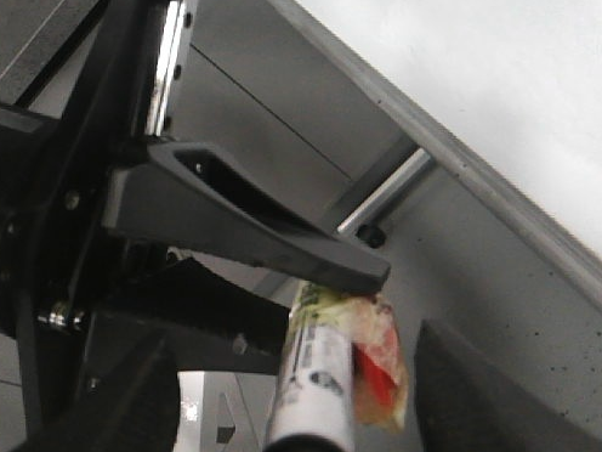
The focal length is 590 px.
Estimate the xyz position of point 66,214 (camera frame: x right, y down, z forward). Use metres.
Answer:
(-0.062, -0.003, 0.158)

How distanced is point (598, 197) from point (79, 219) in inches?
7.53

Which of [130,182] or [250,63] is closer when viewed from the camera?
[130,182]

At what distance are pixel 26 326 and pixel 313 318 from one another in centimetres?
8.0

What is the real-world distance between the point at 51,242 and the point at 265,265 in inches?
2.23

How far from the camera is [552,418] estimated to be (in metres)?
0.081

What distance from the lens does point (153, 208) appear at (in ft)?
0.499

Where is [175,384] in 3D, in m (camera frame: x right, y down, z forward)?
(-0.023, 0.029, 0.110)

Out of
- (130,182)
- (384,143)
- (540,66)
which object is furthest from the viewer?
(384,143)

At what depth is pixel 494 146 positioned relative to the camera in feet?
0.939

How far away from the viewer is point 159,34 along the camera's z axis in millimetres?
164

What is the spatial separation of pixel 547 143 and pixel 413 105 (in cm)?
10.6

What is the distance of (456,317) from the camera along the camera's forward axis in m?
1.233

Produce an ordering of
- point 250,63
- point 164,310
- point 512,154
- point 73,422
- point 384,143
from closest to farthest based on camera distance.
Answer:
1. point 73,422
2. point 164,310
3. point 512,154
4. point 250,63
5. point 384,143

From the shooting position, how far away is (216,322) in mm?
178

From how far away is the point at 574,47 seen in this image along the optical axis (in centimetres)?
22.5

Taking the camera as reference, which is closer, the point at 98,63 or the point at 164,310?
the point at 98,63

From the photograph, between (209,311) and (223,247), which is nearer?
(223,247)

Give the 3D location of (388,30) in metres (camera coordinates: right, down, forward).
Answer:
(0.052, -0.116, 0.351)

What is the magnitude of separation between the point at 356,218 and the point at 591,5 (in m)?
1.196

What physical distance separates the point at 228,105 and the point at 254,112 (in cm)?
5.7

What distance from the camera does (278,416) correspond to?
10.5 centimetres

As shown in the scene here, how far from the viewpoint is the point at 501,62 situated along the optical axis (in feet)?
0.868
